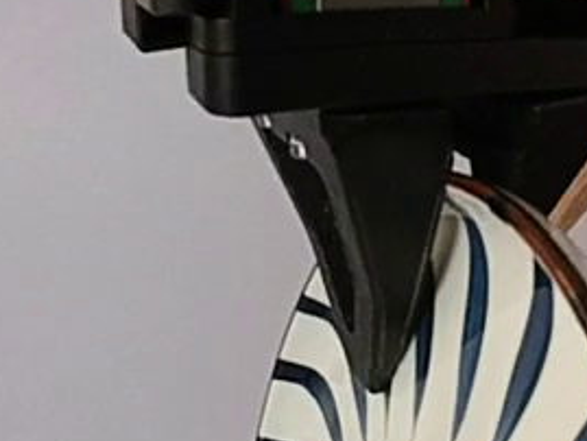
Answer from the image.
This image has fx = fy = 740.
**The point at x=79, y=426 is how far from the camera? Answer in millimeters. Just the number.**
600

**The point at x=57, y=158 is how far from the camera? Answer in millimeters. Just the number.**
585

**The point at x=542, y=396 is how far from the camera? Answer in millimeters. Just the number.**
94

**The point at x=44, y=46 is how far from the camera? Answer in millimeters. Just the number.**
580

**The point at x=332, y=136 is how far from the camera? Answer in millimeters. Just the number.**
113

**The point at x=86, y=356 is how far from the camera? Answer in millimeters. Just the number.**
596

